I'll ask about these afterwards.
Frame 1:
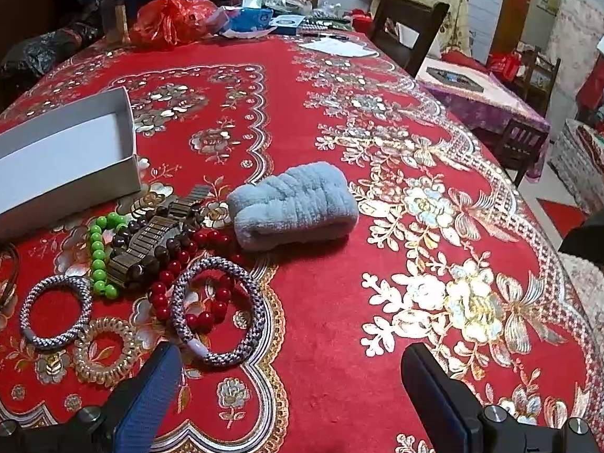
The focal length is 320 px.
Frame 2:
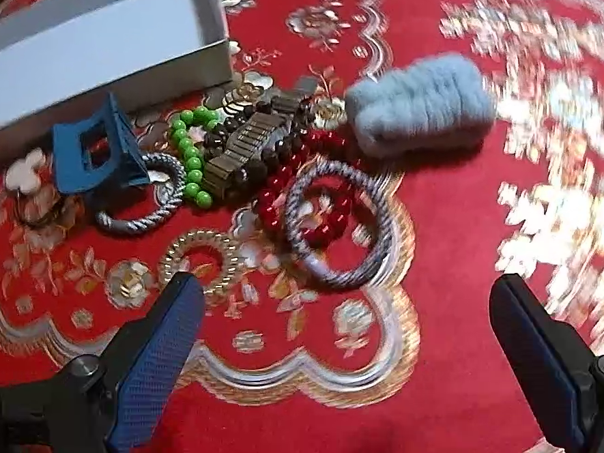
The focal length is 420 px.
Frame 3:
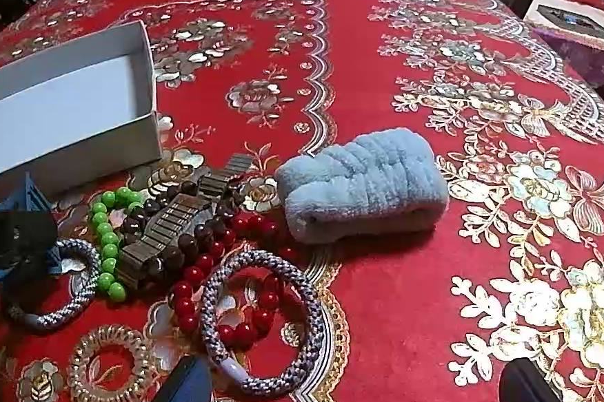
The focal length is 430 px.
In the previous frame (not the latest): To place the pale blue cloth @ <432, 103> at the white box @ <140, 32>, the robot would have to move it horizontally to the left in the image.
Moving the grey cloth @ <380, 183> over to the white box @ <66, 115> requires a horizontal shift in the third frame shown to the left.
